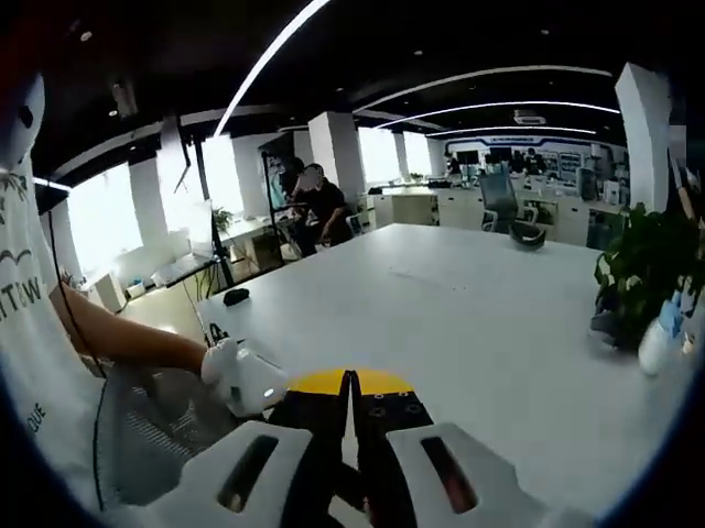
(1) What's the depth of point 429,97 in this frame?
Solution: Approx. 124.3 in.
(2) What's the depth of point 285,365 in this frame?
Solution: Approx. 17.0 in.
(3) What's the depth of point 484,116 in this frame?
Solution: Approx. 145.2 in.
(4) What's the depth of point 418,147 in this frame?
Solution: Approx. 189.4 in.
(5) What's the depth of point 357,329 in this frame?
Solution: Approx. 20.5 in.
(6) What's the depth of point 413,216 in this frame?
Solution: Approx. 122.6 in.
